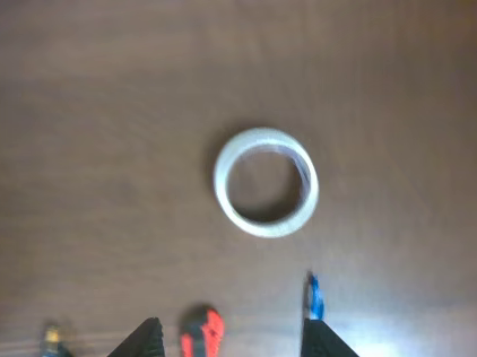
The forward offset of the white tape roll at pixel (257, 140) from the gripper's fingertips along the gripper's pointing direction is 26.3 cm.
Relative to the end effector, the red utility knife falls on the left.
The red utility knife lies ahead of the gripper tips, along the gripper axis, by 17.9 cm.
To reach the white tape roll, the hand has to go right.
